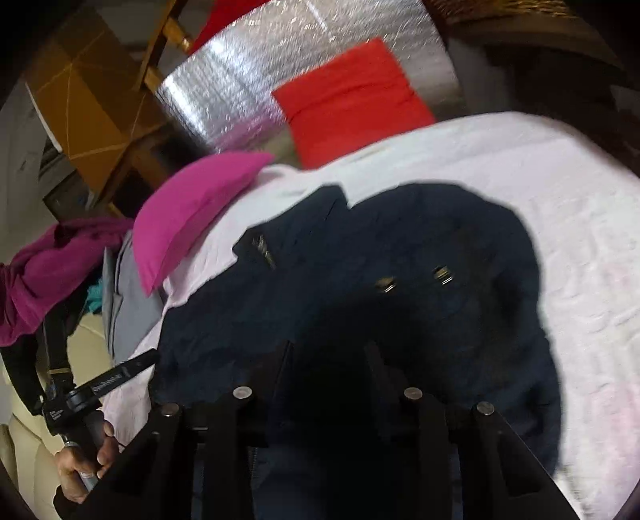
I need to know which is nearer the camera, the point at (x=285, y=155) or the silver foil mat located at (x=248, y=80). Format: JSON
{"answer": "silver foil mat located at (x=248, y=80)"}

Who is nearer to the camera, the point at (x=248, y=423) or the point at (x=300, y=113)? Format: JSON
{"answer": "point at (x=248, y=423)"}

